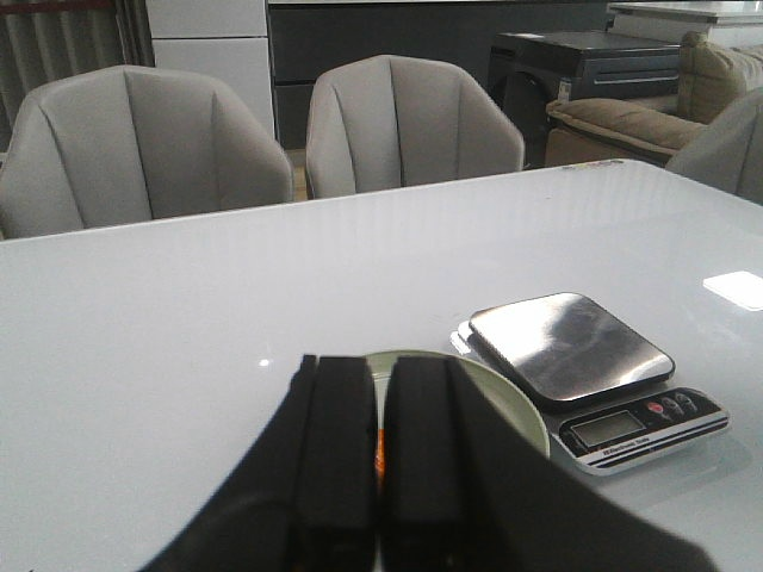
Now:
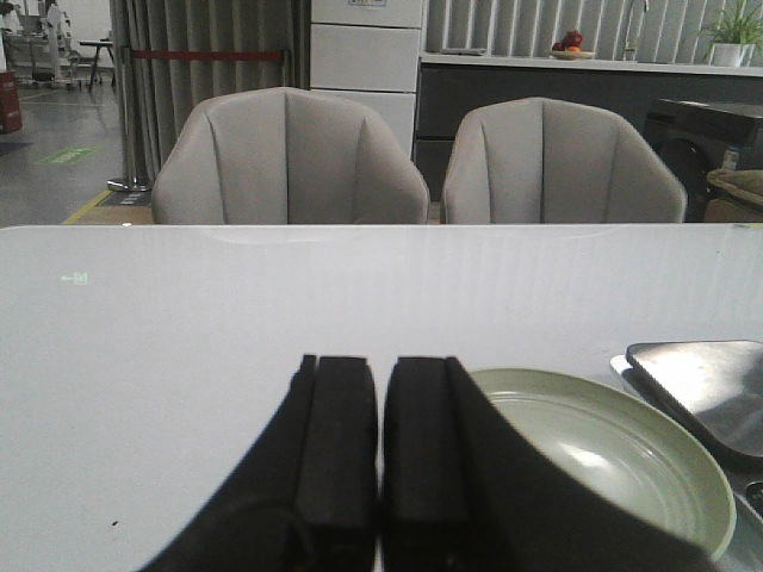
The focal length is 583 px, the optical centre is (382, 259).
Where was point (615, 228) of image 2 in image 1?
[463, 183]
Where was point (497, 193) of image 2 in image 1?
[357, 154]
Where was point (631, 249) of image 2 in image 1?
[476, 205]
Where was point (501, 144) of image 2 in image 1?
[355, 106]
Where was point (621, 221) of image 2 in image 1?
[471, 168]
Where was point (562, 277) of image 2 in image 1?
[418, 243]
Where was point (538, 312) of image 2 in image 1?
[399, 285]
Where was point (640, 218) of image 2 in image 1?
[487, 165]
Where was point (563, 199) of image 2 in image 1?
[418, 153]
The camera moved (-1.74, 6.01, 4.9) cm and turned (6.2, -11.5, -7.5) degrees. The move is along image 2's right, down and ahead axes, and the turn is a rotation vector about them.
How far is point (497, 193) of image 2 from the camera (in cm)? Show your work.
In image 1: (357, 154)
Lens distortion: small
Corrected for the turn = (357, 154) rotated by (-6.2, 11.5, 7.5) degrees = (484, 223)
Disparity in y = 223 − 193 = 30 px
Pixels from centre = 223 − 259 = -36 px
Depth = (focal length × move down − pixels from centre × move ahead) / disparity = (583 × 6.01 − (-36) × 4.9) / 30 = (3503.83 − (-176.4)) / 30 = 3680.23 / 30 = 122.7 cm
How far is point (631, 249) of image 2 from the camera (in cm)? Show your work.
In image 1: (476, 205)
Lens distortion: small
Corrected for the turn = (476, 205) rotated by (-6.2, 11.5, 7.5) degrees = (604, 288)
Disparity in y = 288 − 249 = 39 px
Pixels from centre = 288 − 259 = 29 px
Depth = (focal length × move down − pixels from centre × move ahead) / disparity = (583 × 6.01 − 29 × 4.9) / 39 = (3503.83 − 142.1) / 39 = 3361.73 / 39 = 86.2 cm
